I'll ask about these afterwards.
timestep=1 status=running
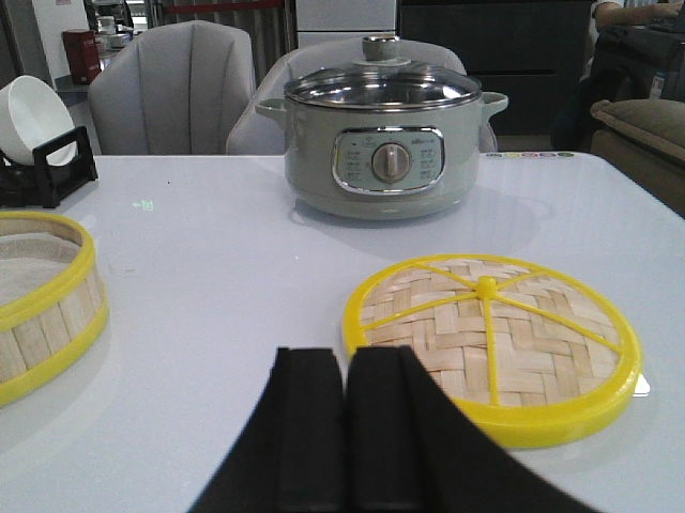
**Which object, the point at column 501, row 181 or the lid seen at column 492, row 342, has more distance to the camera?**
point at column 501, row 181

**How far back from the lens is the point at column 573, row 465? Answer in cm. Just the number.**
31

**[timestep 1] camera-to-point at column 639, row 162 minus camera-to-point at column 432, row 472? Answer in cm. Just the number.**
132

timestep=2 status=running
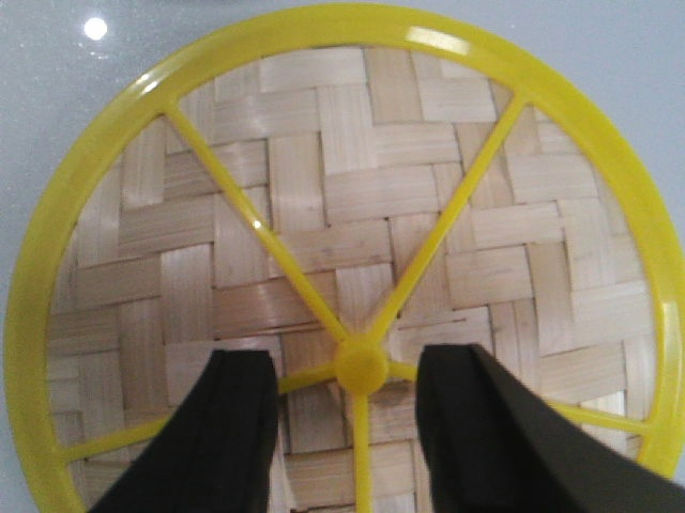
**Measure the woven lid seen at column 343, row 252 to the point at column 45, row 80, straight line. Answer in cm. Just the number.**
12

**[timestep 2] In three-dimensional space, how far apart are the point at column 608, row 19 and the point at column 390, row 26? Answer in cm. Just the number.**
9

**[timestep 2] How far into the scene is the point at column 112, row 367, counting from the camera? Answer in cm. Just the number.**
16

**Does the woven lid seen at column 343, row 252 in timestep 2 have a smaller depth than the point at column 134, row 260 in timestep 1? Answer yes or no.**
Yes

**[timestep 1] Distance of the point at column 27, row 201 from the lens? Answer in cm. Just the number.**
69

